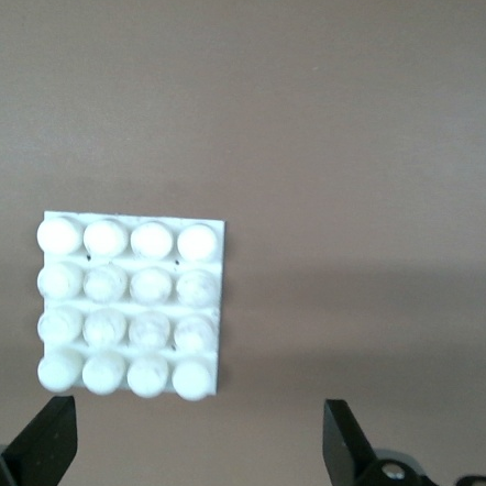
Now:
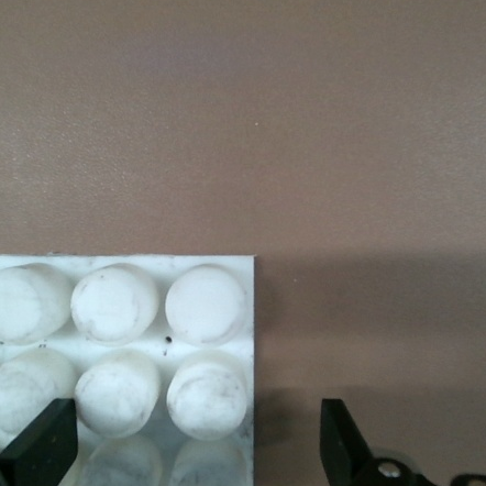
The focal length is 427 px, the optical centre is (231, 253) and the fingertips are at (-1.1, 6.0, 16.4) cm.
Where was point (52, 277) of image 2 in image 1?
[120, 226]
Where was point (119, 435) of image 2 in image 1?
[151, 307]
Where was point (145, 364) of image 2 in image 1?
[165, 274]
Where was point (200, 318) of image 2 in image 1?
[194, 249]
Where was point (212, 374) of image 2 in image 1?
[199, 277]
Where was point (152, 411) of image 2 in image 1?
[168, 295]
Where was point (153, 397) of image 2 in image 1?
[169, 288]
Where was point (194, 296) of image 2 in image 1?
[191, 238]
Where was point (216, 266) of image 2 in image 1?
[204, 224]
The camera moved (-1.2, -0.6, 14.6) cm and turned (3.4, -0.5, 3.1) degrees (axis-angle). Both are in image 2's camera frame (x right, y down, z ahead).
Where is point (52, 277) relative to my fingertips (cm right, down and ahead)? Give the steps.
In image 1: (120, 226)
Lens distortion: small
Without the rotation = (120, 226) rotated by (-3.4, 0.5, -3.1) degrees = (124, 257)
Disparity in x = 124 - 52 = 72 px
Pixels from centre = 124 - 231 = -107 px
Depth = (focal length * move right - pixels from centre * move ahead) / disparity = (427 * (-1.2) - (-107) * 14.6) / 72 = (-512.4 - (-1562.2)) / 72 = 1049.8 / 72 = 14.6 cm
Right of the camera = (x - centre x) * depth / focal length = (52 - 231) * 14.6 / 427 = -6.1 cm
Down from the camera = (y - centre y) * depth / focal length = (277 - 253) * 14.6 / 427 = 0.8 cm
Offset = (right, down, depth) - fingertips = (-6.1, 0.8, 14.6) - (-1.1, 6.0, 16.4) = (-5.0, -5.2, -1.8) cm
Between the fingers? no
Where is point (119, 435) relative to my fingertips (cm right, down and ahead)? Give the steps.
In image 1: (151, 307)
Lens distortion: small
Without the rotation = (151, 307) rotated by (-3.4, 0.5, -3.1) degrees = (158, 337)
Disparity in y = 337 - 435 = -98 px
Pixels from centre = 337 - 253 = 84 px
Depth = (focal length * move down - pixels from centre * move ahead) / disparity = (427 * (-0.6) - 84 * 14.6) / (-98) = (-256.2 - 1226.4) / (-98) = -1482.6 / (-98) = 15.1 cm
Right of the camera = (x - centre x) * depth / focal length = (119 - 231) * 15.1 / 427 = -4.0 cm
Down from the camera = (y - centre y) * depth / focal length = (435 - 253) * 15.1 / 427 = 6.4 cm
Offset = (right, down, depth) - fingertips = (-4.0, 6.4, 15.1) - (-1.1, 6.0, 16.4) = (-2.9, 0.4, -1.3) cm
Between the fingers? maybe
